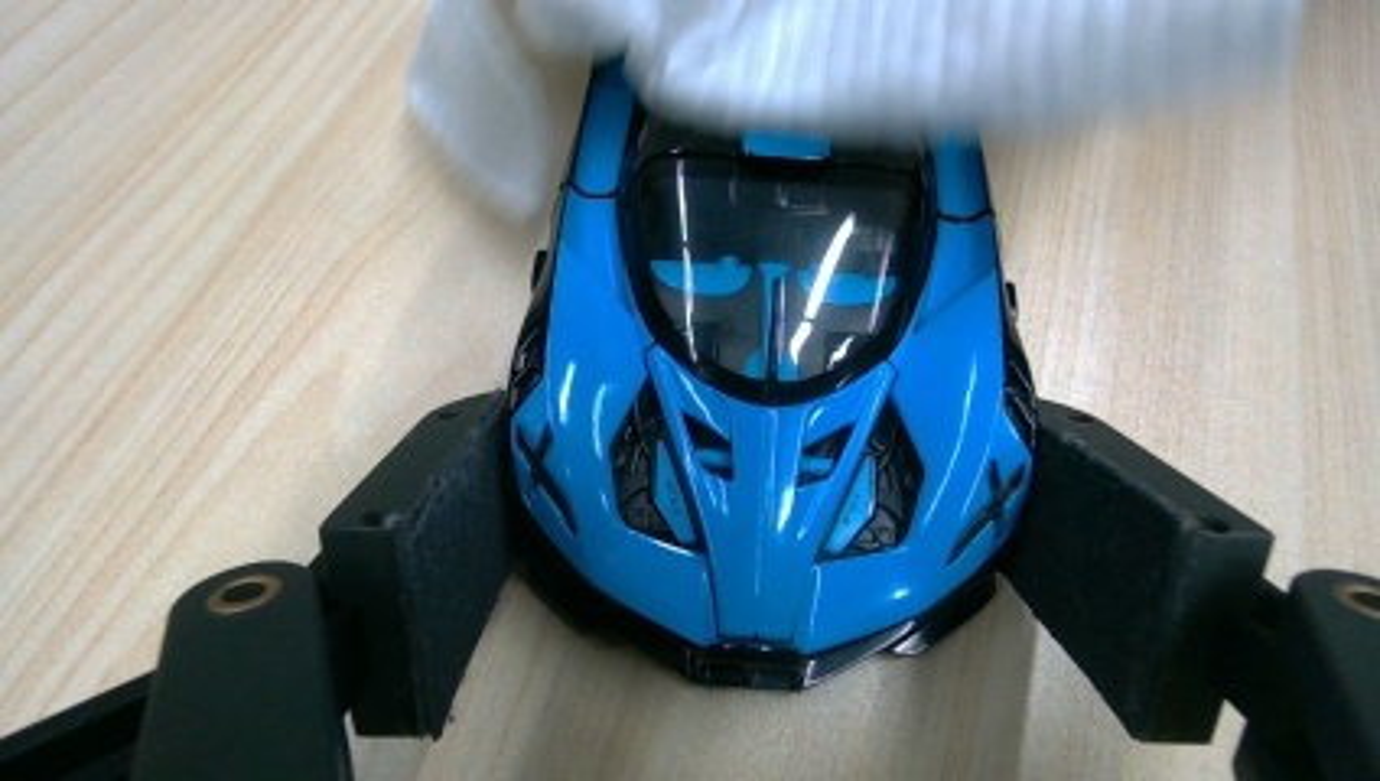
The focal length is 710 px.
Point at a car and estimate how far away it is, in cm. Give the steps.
Location: (772, 392)
Endpoints: (713, 680), (833, 143)
Size in pixels = sqrt((833 - 713)^2 + (680 - 143)^2) = 550 px
True size ≈ 6.7 cm
Depth = focal length * true size / size in pixels = 710 * 6.7 / 550 = 8.6 cm
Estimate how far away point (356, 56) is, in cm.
15.1
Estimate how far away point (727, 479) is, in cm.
7.6
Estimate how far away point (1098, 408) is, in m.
0.114
